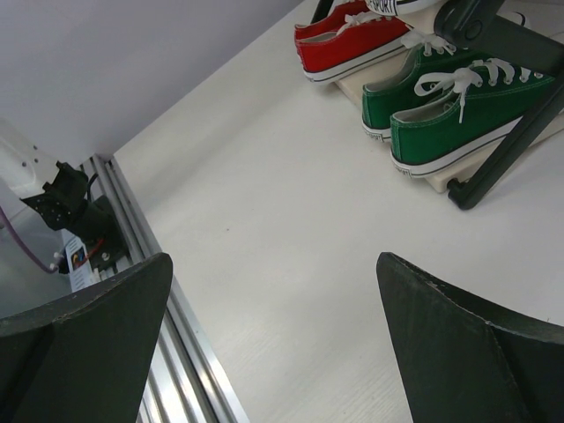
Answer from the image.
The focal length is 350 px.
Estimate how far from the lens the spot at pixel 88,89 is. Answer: 786 mm.
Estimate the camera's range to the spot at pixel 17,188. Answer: 502 mm.
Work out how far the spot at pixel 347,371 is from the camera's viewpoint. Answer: 344 mm.
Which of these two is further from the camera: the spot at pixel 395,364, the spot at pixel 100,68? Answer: The spot at pixel 100,68.
